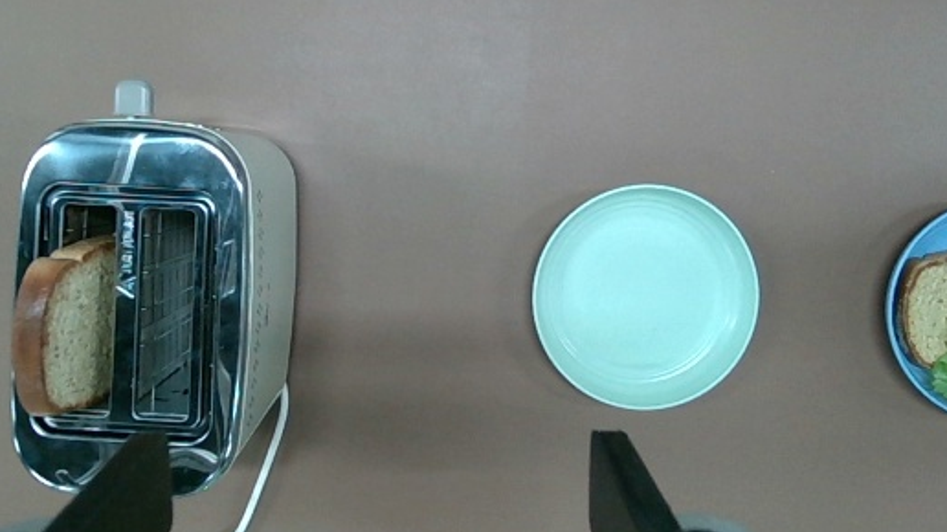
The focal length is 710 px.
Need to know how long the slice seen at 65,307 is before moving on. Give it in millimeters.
102 mm
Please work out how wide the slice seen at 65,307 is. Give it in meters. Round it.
0.06 m
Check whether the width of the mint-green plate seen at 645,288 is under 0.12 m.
no
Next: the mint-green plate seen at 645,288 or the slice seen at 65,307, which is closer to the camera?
the slice
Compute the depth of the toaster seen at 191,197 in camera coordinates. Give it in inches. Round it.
18 in
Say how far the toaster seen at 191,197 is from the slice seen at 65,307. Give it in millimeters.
100 mm
